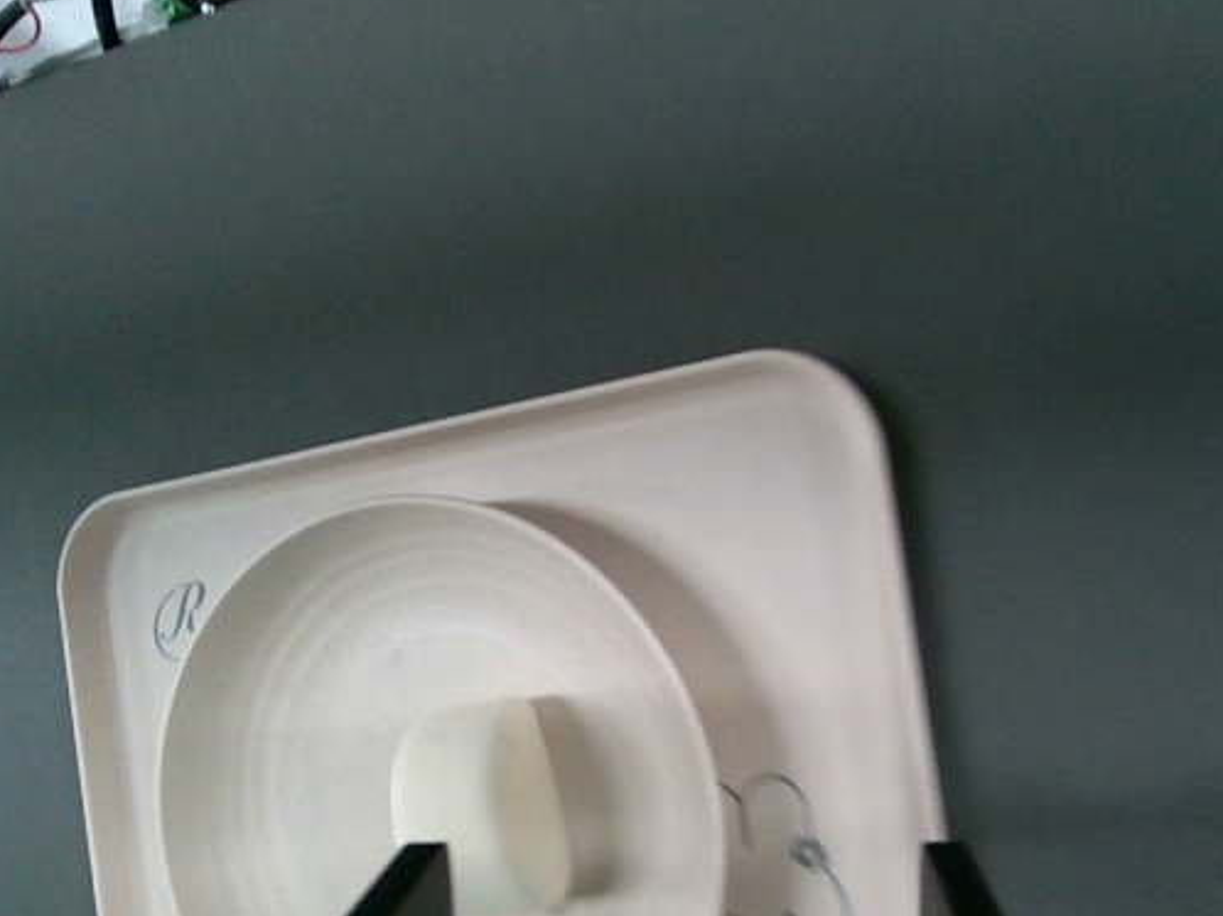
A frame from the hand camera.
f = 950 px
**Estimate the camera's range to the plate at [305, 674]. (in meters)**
About 0.323 meters

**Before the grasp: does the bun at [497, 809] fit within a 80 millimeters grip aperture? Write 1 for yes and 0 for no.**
1

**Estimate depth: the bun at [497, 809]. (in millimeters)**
About 265 millimeters

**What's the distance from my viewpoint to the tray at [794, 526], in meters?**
About 0.280 meters

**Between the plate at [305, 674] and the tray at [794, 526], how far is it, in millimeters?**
About 176 millimeters

